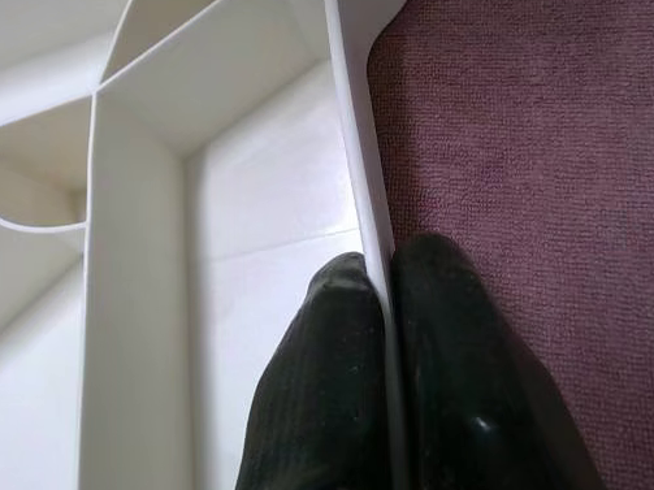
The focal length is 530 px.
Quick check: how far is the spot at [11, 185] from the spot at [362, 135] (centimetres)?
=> approx. 10.3 centimetres
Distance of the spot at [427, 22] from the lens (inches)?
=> approx. 5.2 inches
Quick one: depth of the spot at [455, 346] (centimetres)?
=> approx. 6.3 centimetres
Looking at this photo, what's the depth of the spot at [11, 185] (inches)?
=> approx. 5.7 inches
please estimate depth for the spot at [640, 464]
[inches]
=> approx. 3.6 inches
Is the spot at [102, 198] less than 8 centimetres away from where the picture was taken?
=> no
